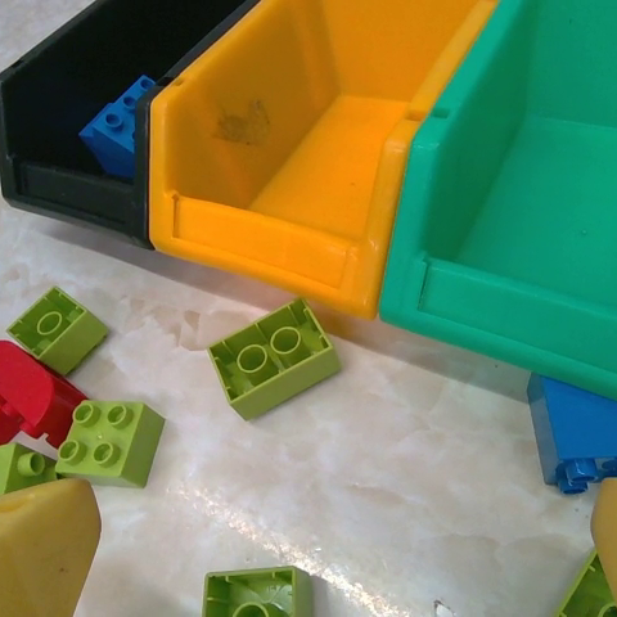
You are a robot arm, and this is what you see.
the green container seen at <572, 243> distance from fingertips ... 18.7 cm.
the blue lego seen at <595, 437> horizontal side vs hand ... Right.
finger-to-orange bin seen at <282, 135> gap ... 24.2 cm.
the blue lego seen at <595, 437> along-axis offset from fingertips ... 5.8 cm.
